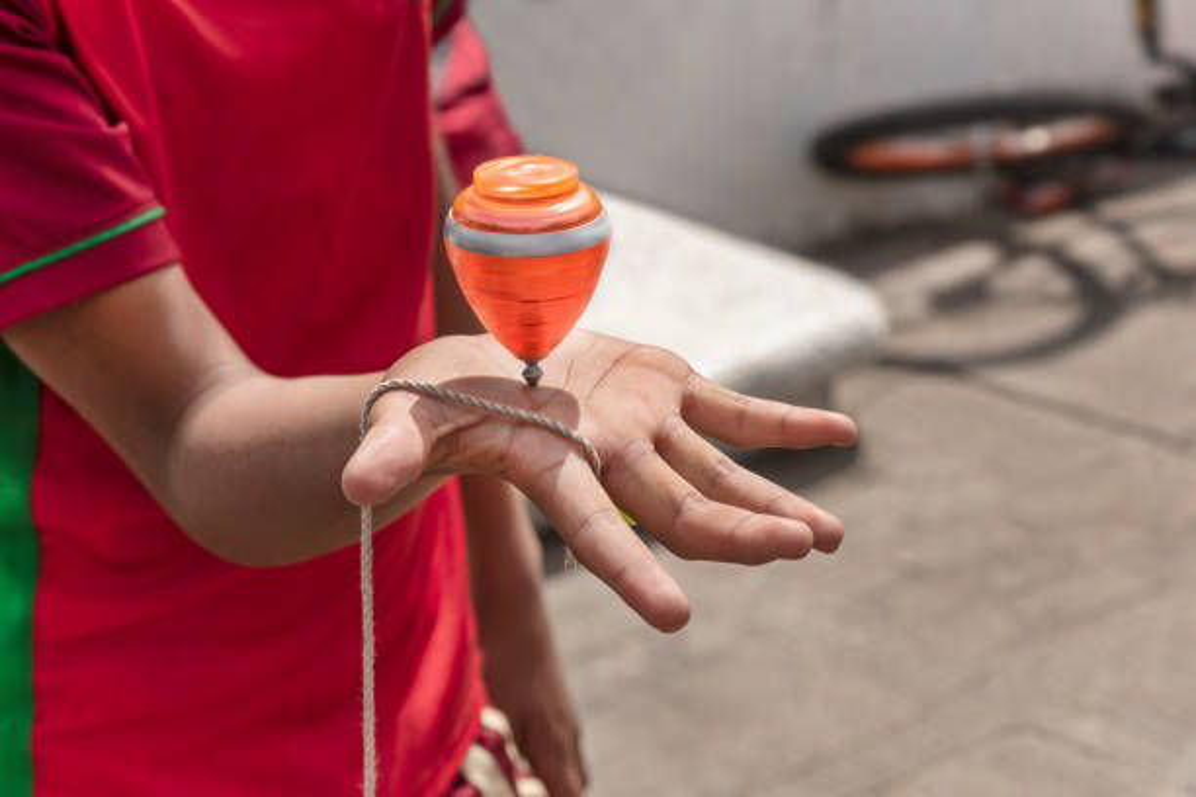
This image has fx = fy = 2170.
Estimate the distance between the camera and the bicycle wheel near (978, 137). (Unit: m) No need to be exact.
Answer:
Seen from the camera, the bicycle wheel near (978, 137) lies at a depth of 3.4 meters.
Assess if the spot at pixel (608, 172) is at a larger distance from the camera than the spinning top near (528, 251).
Answer:
Yes
How much distance separates the camera from the spot at pixel (247, 583)? (Unit: m) No need to be exact.
Answer:
In this image, the depth of the spot at pixel (247, 583) is roughly 0.9 meters.
How far is the spot at pixel (24, 522) from where the picture was taken? (Unit: m) No need to be exact.
Answer:
From the viewpoint of this photo, the spot at pixel (24, 522) is 0.9 meters away.
Is the spot at pixel (1099, 547) less than 5.1 meters out from the lens?
Answer:
Yes
